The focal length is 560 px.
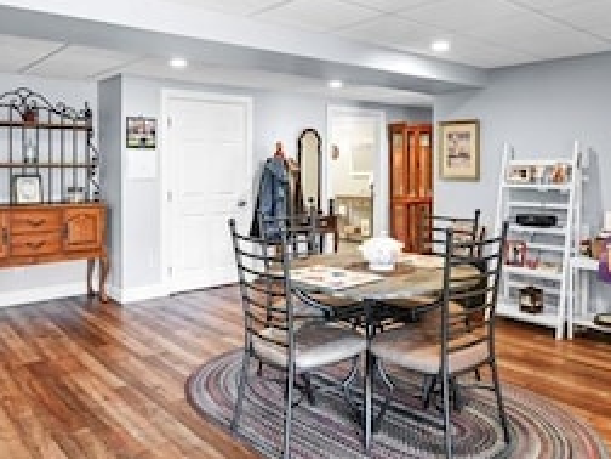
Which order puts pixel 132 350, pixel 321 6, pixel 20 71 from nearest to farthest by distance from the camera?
pixel 321 6
pixel 132 350
pixel 20 71

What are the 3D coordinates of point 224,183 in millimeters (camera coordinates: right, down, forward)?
(-893, -576, 6424)

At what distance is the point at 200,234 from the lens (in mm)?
6345

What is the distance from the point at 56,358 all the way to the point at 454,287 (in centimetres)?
299

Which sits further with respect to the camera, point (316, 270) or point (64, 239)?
point (64, 239)

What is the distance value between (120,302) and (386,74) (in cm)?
349

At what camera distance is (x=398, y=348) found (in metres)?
2.86

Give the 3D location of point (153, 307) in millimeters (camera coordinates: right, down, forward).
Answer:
(-1435, 692, 5670)

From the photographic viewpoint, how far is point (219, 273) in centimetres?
654

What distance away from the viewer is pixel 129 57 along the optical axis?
4508mm

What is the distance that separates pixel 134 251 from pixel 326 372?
2767 millimetres

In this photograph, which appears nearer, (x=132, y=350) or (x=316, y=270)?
(x=316, y=270)

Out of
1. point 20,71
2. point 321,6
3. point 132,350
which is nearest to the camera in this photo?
point 321,6

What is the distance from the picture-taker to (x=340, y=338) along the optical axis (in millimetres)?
3077

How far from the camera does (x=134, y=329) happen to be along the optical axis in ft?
16.3

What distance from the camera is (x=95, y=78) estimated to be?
586cm

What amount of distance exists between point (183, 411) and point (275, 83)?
3.71m

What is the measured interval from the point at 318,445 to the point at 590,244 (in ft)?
9.70

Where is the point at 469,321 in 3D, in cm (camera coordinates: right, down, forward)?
(84, 44, 286)

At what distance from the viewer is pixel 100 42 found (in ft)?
10.8

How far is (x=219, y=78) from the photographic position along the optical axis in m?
5.70

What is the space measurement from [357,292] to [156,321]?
9.44ft

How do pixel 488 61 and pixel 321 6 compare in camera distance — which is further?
pixel 488 61
